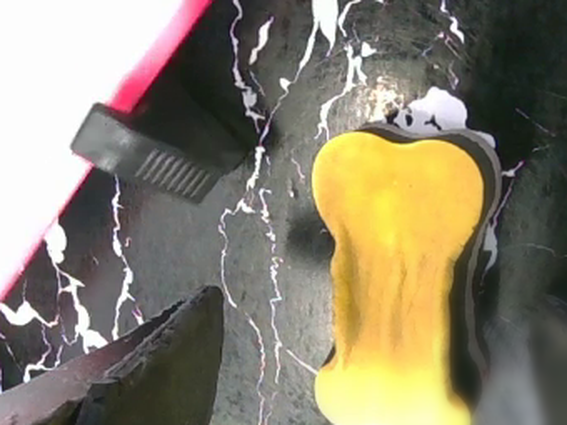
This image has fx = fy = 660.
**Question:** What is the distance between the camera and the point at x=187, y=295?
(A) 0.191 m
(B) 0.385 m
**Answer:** (A) 0.191 m

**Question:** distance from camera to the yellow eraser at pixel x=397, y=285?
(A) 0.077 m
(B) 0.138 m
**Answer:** (B) 0.138 m

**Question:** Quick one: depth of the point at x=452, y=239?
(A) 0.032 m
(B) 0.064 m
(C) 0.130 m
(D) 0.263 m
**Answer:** (C) 0.130 m

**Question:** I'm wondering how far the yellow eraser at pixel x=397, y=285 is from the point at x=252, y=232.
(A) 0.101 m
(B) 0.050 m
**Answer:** (B) 0.050 m

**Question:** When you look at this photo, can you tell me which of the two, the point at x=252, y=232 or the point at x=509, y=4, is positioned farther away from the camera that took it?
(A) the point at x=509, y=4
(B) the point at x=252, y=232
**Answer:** (B) the point at x=252, y=232

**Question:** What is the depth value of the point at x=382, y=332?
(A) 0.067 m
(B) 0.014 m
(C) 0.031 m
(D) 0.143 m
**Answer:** (D) 0.143 m

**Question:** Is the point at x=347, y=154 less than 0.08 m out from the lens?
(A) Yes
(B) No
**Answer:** (B) No

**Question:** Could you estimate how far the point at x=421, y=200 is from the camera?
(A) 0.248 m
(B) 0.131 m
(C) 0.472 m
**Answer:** (B) 0.131 m

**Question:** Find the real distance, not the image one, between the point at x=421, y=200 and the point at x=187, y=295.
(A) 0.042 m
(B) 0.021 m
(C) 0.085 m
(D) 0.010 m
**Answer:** (C) 0.085 m

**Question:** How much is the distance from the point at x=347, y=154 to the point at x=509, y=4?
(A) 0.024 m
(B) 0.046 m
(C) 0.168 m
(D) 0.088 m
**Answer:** (B) 0.046 m

